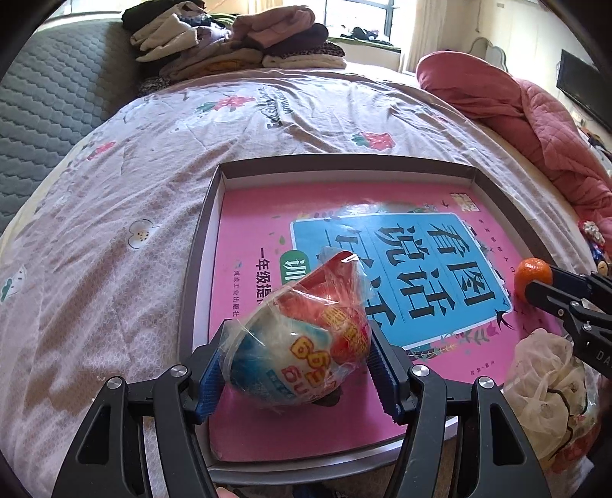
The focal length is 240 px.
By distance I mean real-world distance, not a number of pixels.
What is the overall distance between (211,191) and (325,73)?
2.140 feet

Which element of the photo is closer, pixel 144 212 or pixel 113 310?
pixel 113 310

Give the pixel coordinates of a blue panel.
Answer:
(367, 276)

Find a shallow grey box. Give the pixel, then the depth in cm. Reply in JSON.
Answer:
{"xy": [199, 245], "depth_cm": 14.0}

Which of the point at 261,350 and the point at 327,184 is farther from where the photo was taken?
the point at 327,184

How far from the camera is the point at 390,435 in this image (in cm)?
9.2

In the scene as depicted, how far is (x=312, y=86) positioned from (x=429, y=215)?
46.2 cm

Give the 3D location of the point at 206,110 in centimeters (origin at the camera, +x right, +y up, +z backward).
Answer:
(-18.1, 28.7, -35.0)

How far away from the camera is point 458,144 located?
0.32 m

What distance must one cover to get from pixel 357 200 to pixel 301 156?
0.07m

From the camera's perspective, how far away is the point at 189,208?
0.19 metres

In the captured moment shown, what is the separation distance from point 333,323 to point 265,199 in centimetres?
14.8

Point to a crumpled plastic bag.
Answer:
(551, 387)

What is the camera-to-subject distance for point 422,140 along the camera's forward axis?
12.29 inches

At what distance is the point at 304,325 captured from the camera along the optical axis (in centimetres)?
8.1

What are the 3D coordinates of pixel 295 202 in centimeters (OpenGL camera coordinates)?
(-0.6, 5.2, -20.0)

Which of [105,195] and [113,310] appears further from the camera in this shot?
[105,195]

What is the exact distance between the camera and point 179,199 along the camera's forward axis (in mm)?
199

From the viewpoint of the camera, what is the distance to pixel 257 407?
0.10 m

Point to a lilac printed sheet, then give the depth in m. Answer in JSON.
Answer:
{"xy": [114, 215], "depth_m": 0.184}

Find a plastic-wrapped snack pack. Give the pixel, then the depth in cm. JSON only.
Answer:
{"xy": [302, 337], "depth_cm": 7.9}

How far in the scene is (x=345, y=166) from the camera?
21.3 centimetres

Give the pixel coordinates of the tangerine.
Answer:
(532, 278)
